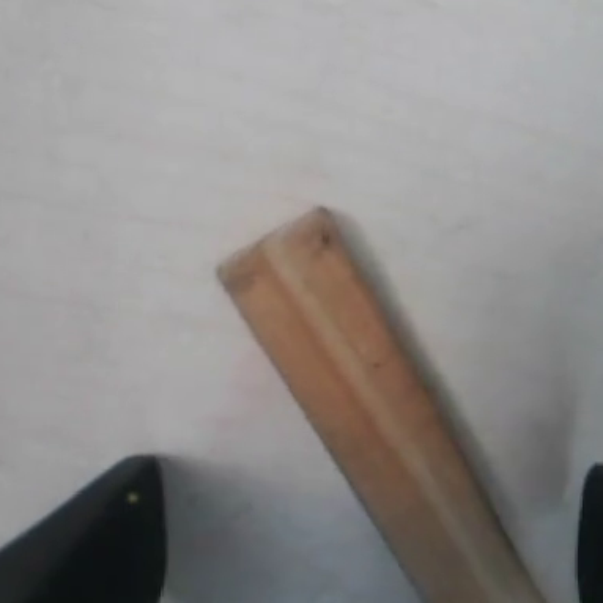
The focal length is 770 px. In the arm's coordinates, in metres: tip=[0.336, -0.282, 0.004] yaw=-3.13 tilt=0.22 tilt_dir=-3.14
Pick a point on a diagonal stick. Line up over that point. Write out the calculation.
Diagonal stick: pixel (394, 457)
Where the gripper would land: (369, 495)
Error right in the image ≈ 0.004 m
Error up in the image ≈ 0.007 m
Image right, in the arm's axes = (cos(yaw), sin(yaw)) = (cos(-3.13), sin(-3.13)) = (-1.000, -0.012)
Image up, in the arm's axes = (-sin(yaw), cos(yaw)) = (0.012, -1.000)
Move = error right × image right + error up × image up = 0.004 × (-1.000, -0.012) + 0.007 × (0.012, -1.000) = (-0.004, -0.007) m
New position = tip + move = (0.336, -0.282) + (-0.004, -0.007) = (0.332, -0.289) m
Length of the move = √((-0.004)² + (-0.007)²) = 0.008 m
Lined up before moving (within 0.02 m)? 0.008 < 0.02, so yes
